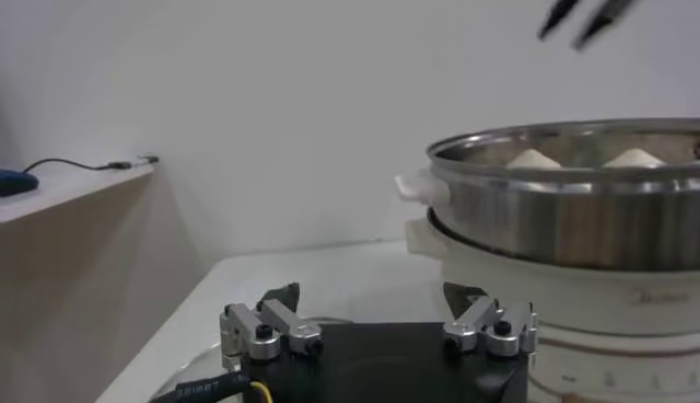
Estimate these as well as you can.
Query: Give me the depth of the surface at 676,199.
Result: Estimated at 22.3 cm.
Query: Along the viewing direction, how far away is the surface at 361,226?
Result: I'd say 72.3 cm.
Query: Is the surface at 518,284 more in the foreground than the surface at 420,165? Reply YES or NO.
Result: YES.
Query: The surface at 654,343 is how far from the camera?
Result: The depth is 26.2 cm.
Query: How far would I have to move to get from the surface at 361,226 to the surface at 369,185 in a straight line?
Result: About 8.4 cm.
